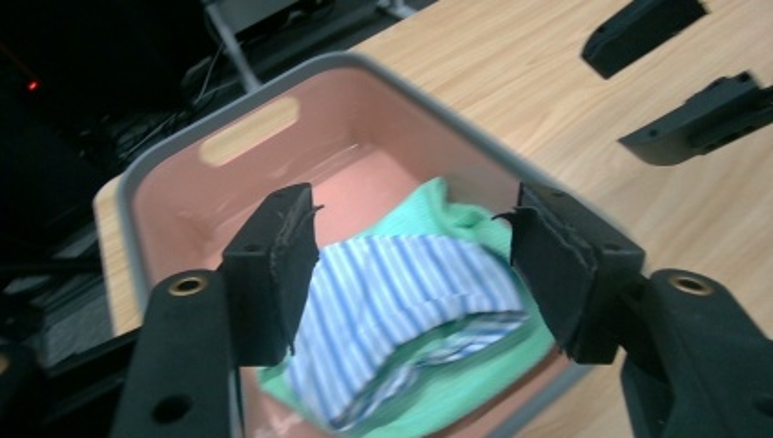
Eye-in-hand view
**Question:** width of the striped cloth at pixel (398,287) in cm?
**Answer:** 8.9 cm

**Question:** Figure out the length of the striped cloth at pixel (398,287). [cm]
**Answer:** 13.1 cm

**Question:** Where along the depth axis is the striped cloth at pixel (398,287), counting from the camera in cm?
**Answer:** 23.2 cm

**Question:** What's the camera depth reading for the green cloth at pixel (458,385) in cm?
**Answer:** 21.3 cm

